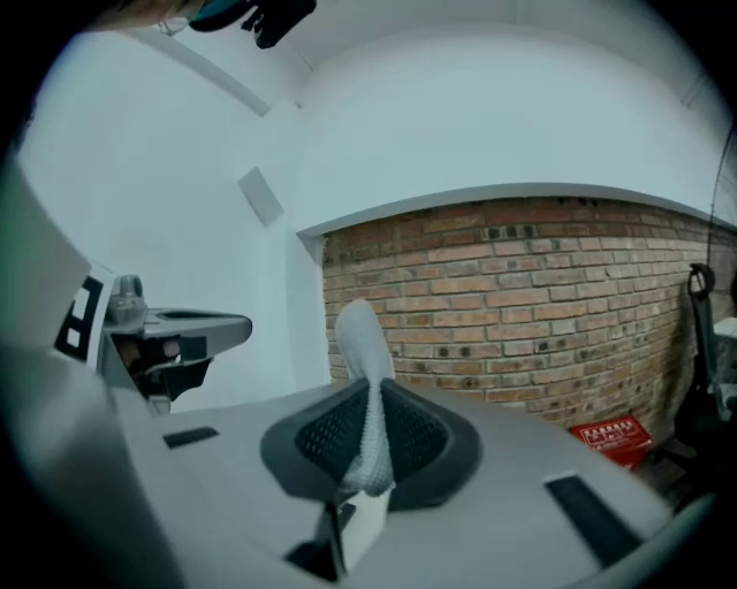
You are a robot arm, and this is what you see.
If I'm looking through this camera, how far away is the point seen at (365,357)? About 118 mm.
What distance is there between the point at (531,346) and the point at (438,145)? About 761 mm.
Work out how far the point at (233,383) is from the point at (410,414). About 732 mm.
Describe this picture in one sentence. A fisheye view shows a grey device with a black mesh-lined holder gripping a light grey textured object, in a room with white walls, a brick wall and a red box on the right.
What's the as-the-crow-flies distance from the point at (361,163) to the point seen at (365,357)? About 692 mm.
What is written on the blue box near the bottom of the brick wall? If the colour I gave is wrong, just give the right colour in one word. Red.
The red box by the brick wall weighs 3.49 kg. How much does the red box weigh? The red box weighs 3.49 kg.
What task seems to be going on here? A gripper seems to be holding up a light grey, textured object.
